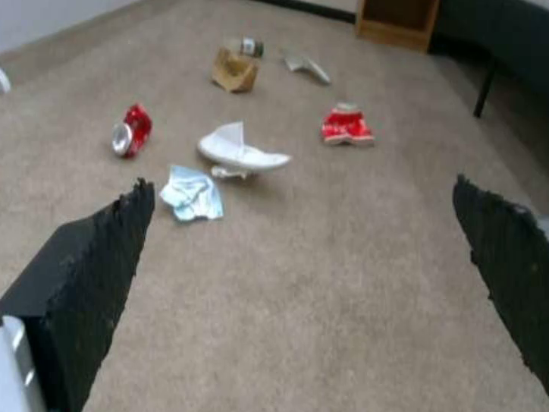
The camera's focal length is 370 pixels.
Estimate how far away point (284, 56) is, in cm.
150.9
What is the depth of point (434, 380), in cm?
53.3
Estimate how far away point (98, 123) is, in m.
0.94
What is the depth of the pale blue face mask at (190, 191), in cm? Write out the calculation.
Physical span ≈ 10.4 cm
Edge pixels: (188, 168), (193, 219)
Span in the image = √((193 - 188)² + (219 - 168)²) = 51 px
Distance from the camera = focal length × physical span / span in the image = 370 × 10.4 / 51 = 75.5 cm
